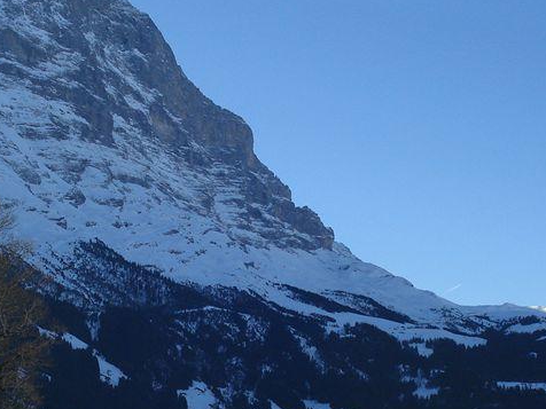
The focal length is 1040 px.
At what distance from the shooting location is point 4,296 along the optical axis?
118 feet

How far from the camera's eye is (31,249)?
119 feet

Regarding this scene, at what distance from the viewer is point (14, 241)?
37.4m

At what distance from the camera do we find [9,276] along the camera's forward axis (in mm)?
37030

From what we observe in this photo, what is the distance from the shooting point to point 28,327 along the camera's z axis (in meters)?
37.3

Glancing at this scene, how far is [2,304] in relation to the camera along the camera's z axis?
118 feet

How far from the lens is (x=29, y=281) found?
3709 centimetres

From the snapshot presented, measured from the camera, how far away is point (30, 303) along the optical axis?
37.1m

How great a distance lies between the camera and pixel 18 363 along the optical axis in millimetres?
36977
